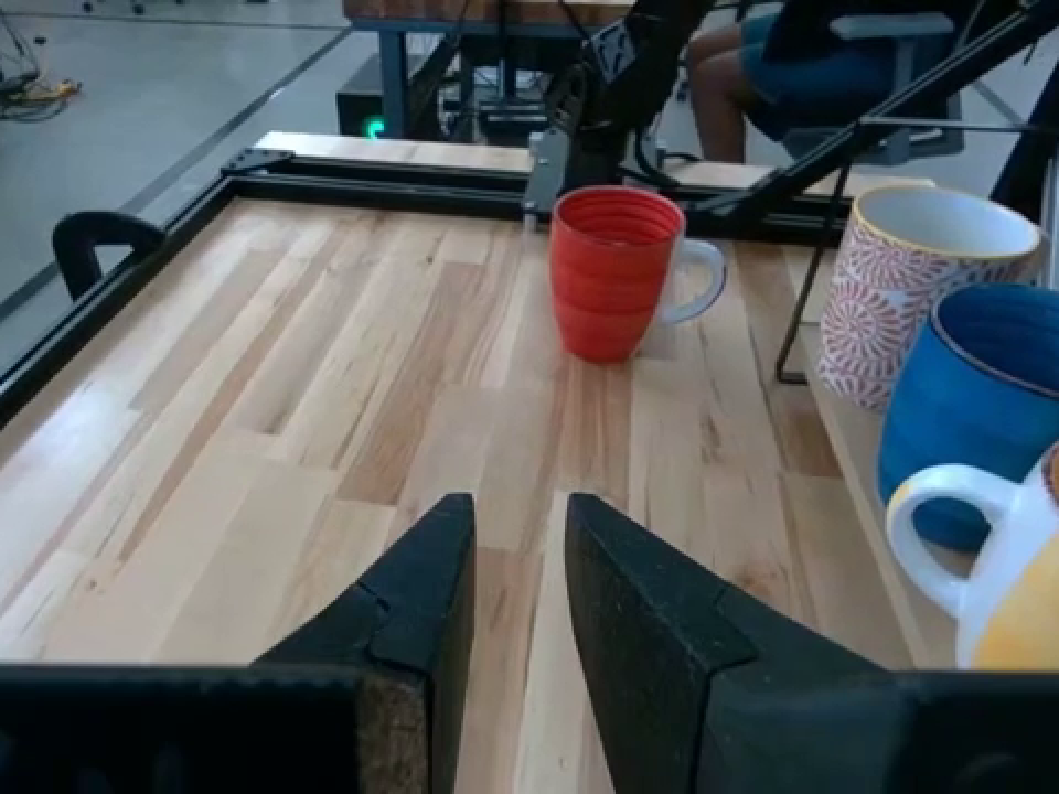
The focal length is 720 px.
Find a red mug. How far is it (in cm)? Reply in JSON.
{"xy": [618, 223], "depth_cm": 50.4}
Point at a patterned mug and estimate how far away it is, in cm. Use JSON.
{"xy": [903, 272], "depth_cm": 35.6}
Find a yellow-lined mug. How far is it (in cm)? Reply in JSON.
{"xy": [1055, 605], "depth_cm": 22.2}
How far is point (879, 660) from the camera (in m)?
0.341
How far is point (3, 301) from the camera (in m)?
2.191
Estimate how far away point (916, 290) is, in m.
0.355
